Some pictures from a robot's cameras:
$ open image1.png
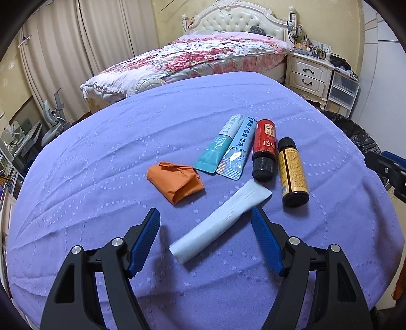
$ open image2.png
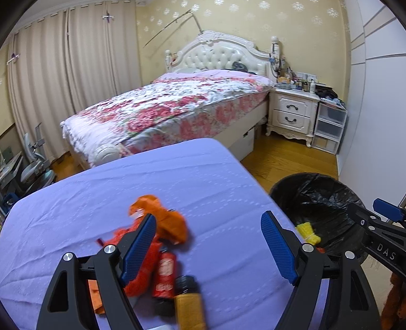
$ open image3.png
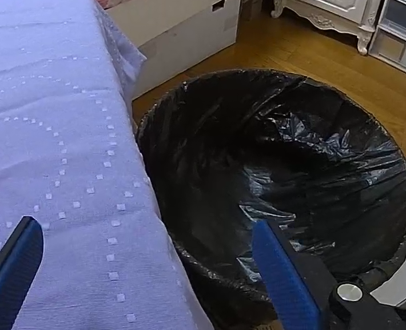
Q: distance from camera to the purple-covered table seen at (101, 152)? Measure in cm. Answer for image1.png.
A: 20.1 cm
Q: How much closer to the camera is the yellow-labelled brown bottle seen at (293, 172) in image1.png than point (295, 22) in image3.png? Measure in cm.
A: 157.2 cm
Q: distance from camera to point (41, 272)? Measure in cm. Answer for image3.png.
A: 14.5 cm
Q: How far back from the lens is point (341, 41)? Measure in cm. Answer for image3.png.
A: 162.4 cm
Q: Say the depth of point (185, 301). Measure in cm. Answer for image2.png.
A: 10.4 cm
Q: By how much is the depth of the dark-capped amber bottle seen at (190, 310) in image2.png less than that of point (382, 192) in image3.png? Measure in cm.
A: 22.0 cm
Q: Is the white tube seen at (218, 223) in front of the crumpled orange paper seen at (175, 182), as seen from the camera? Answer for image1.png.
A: yes
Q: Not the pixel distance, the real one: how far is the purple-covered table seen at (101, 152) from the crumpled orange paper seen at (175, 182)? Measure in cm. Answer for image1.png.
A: 15.8 cm
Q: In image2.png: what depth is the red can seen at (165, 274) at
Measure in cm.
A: 12.7 cm
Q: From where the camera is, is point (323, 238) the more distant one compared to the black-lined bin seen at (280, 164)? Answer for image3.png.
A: no
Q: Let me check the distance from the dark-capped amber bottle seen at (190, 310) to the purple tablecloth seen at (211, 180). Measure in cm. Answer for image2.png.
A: 19.3 cm
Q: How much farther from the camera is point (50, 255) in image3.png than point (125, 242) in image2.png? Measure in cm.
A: 7.6 cm
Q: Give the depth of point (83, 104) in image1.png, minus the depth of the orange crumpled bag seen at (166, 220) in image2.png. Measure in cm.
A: 165.7 cm
